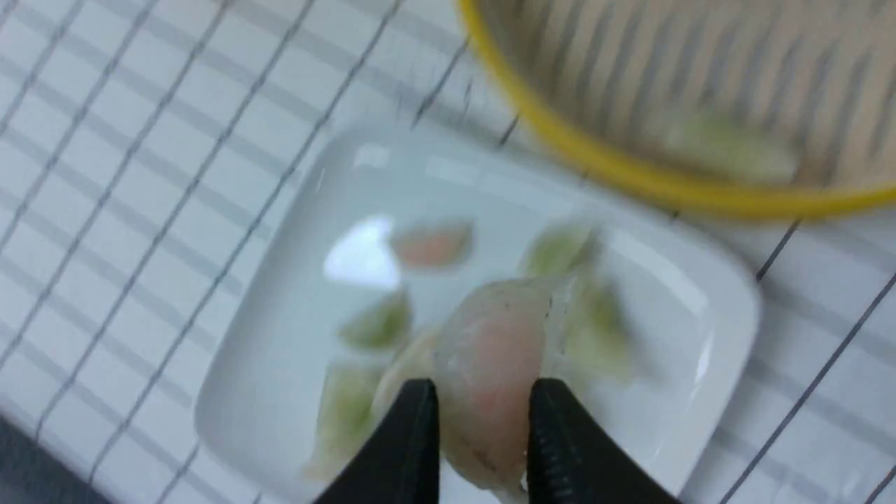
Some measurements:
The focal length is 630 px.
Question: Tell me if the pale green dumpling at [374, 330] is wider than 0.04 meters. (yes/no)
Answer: No

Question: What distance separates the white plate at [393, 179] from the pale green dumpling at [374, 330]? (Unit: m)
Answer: 0.081

